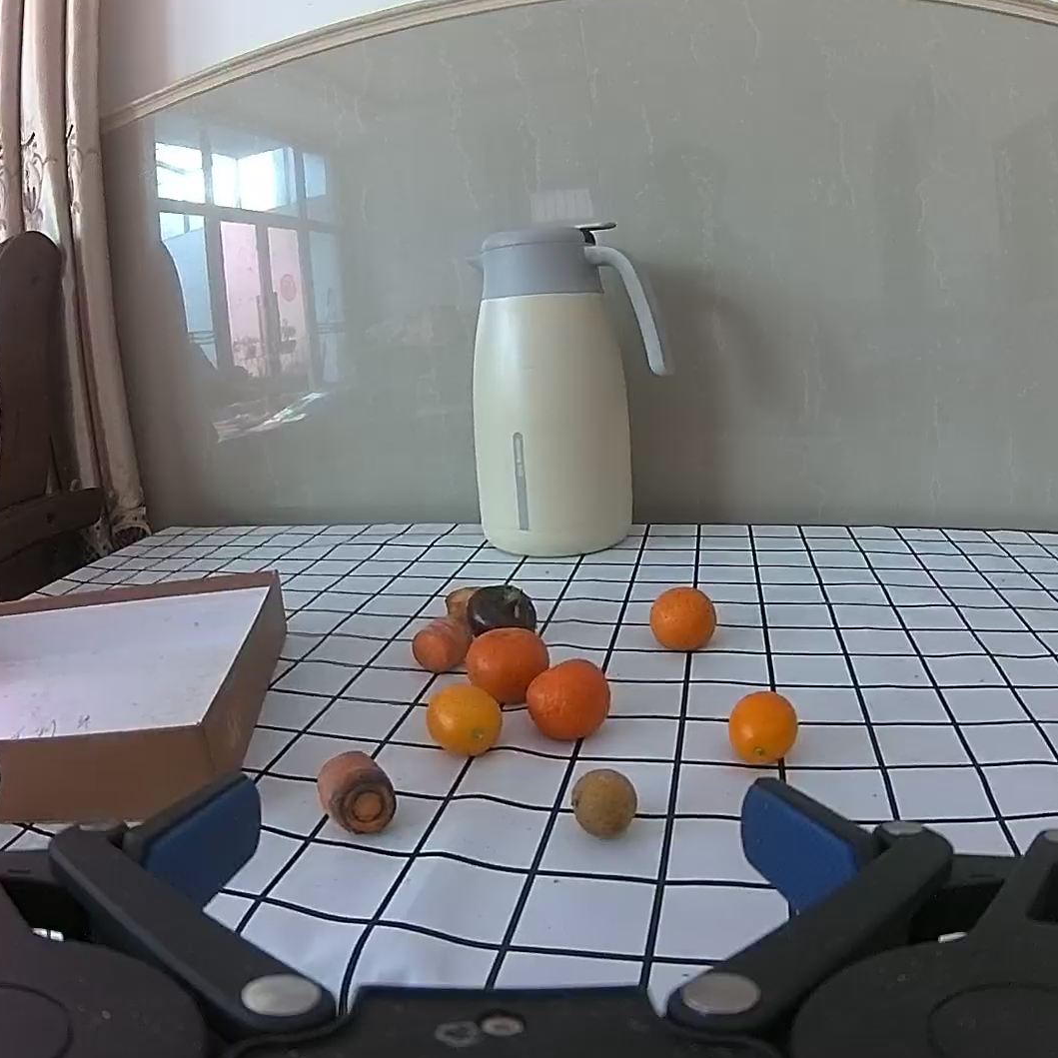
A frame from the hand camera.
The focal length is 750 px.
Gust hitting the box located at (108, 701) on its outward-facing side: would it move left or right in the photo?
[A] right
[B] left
A
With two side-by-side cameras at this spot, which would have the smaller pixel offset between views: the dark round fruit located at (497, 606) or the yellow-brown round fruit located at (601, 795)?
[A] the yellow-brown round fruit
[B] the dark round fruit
B
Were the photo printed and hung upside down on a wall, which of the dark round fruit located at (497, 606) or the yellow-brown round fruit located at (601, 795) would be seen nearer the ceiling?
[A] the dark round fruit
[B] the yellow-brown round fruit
B
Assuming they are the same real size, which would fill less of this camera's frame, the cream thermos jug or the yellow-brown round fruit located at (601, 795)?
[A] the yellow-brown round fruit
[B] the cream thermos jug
B
